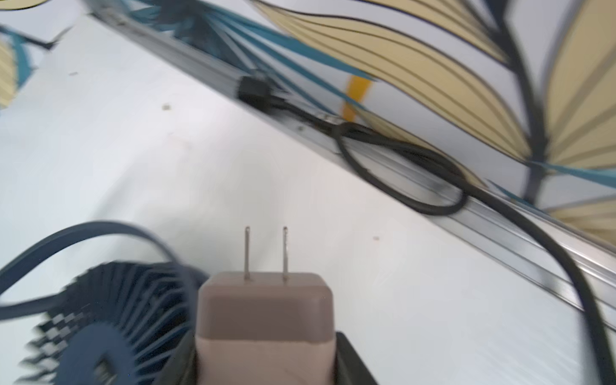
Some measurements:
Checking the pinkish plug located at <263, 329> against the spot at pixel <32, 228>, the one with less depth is the pinkish plug located at <263, 329>.
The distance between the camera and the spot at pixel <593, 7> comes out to 10.8 cm.
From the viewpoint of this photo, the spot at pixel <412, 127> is 22.8 cm away.
